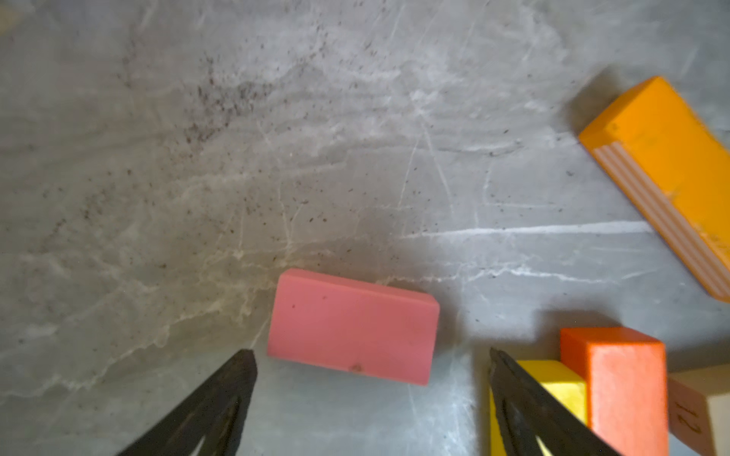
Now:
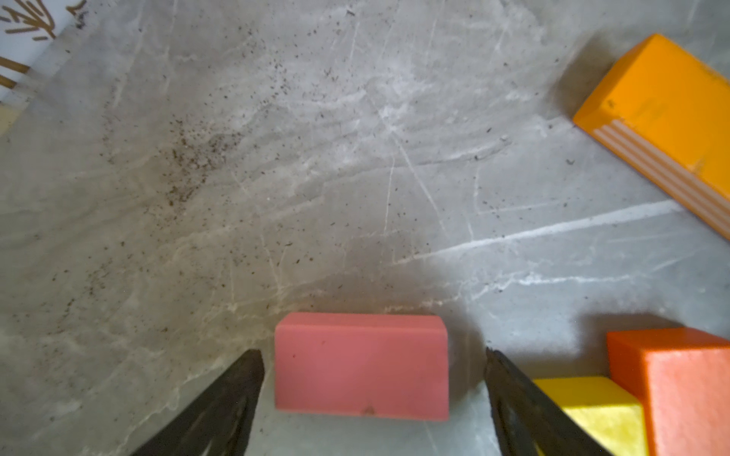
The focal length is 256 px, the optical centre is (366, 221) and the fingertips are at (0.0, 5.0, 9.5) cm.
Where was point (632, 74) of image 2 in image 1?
[635, 105]
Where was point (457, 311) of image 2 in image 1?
[454, 289]
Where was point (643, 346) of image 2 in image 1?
[590, 341]
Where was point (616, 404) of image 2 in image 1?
[565, 381]
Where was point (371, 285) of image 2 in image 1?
[378, 254]
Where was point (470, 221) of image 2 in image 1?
[477, 210]
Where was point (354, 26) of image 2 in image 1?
[399, 8]
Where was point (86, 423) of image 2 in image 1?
[61, 350]
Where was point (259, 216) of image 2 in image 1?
[279, 169]
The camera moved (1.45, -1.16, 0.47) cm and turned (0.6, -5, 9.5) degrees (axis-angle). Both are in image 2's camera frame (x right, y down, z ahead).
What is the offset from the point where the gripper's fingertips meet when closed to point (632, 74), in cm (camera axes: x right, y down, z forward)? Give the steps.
Match in image 1: (635, 105)
Lens distortion: small
Without the rotation = (635, 105) rotated by (-0.6, 5, -9.5) degrees = (659, 48)
Shift in x = 659 - 632 = 27 px
Pixels from centre = 659 - 366 = 293 px
Depth = (focal length × move right - pixels from centre × move ahead) / shift = (256 × 1.45 - 293 × 0.47) / 27 = (371.2 - 137.71) / 27 = 233.49 / 27 = 8.6 cm
Right of the camera ≈ 9.0 cm
Down from the camera ≈ -4.7 cm
Offset = (right, down, depth) - fingertips = (9.0, -4.7, 8.6) - (0.0, 5.0, 9.5) = (9.0, -9.7, -0.9) cm
Is that point where the fingertips would close? no
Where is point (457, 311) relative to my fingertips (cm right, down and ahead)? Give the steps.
Match in image 1: (454, 289)
Lens distortion: small
Without the rotation = (454, 289) rotated by (-0.6, 5, -9.5) degrees = (491, 276)
Shift in y = 276 - 311 = -35 px
Pixels from centre = 276 - 221 = 55 px
Depth = (focal length × move down - pixels from centre × move ahead) / shift = (256 × (-1.16) - 55 × 0.47) / (-35) = (-296.96 - 25.85) / (-35) = -322.81 / (-35) = 9.2 cm
Right of the camera = (x - centre x) × depth / focal length = (457 - 366) × 9.2 / 256 = 3.3 cm
Down from the camera = (y - centre y) × depth / focal length = (311 - 221) × 9.2 / 256 = 3.2 cm
Offset = (right, down, depth) - fingertips = (3.3, 3.2, 9.2) - (0.0, 5.0, 9.5) = (3.3, -1.8, -0.3) cm
Is that point where the fingertips would close? no
